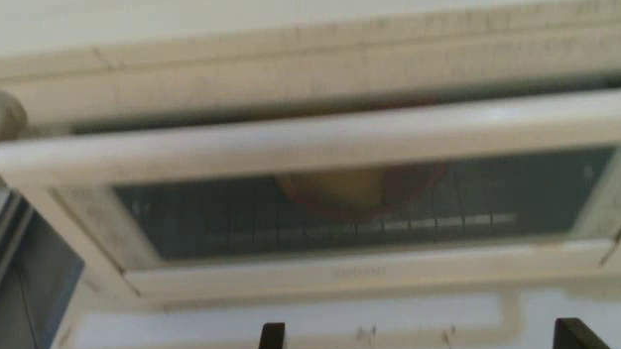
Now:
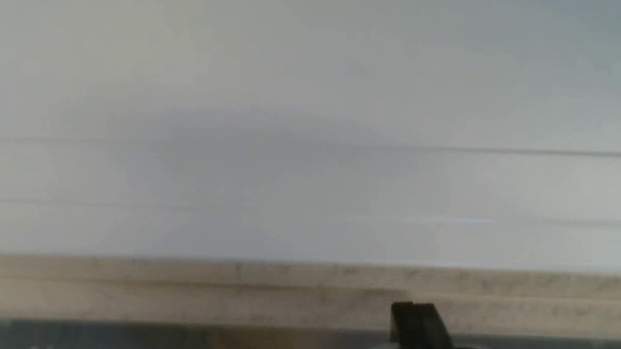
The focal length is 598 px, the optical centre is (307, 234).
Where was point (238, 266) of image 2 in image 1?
[295, 37]
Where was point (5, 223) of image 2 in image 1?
[121, 29]
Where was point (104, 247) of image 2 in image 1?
[195, 35]
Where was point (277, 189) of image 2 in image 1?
out of view
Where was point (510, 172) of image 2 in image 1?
out of view
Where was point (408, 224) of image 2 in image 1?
out of view
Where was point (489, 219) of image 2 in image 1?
out of view
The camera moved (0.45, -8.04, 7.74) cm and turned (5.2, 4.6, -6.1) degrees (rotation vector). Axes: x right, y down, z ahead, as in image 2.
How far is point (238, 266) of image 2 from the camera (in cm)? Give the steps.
Match in image 1: (295, 37)
Lens distortion: small
With the camera's turn undone = (295, 37) rotated by (-5.2, -4.6, 6.1) degrees = (266, 92)
Disparity in y = 92 - 266 = -174 px
Pixels from centre = 92 - 234 = -142 px
Depth = (focal length * move down - pixels from centre * move ahead) / disparity = (598 * (-8.04) - (-142) * 7.74) / (-174) = (-4807.92 - (-1099.08)) / (-174) = -3708.84 / (-174) = 21.3 cm
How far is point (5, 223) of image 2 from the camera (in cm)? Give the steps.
Match in image 1: (121, 29)
Lens distortion: small
With the camera's turn undone = (121, 29) rotated by (-5.2, -4.6, 6.1) degrees = (93, 62)
Disparity in y = 62 - 223 = -161 px
Pixels from centre = 62 - 234 = -172 px
Depth = (focal length * move down - pixels from centre * move ahead) / disparity = (598 * (-8.04) - (-172) * 7.74) / (-161) = (-4807.92 - (-1331.28)) / (-161) = -3476.64 / (-161) = 21.6 cm
